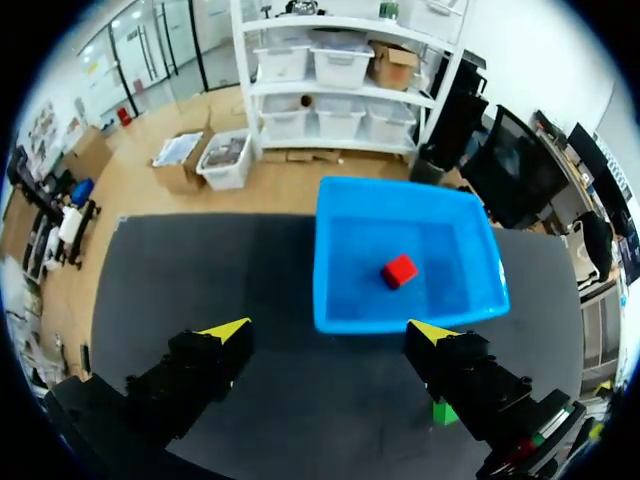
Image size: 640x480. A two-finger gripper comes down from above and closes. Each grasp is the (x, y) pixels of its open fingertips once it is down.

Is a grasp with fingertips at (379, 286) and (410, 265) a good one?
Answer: Yes

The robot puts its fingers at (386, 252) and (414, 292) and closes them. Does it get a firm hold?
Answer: Yes

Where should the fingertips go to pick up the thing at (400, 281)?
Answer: [[380, 254], [411, 296]]

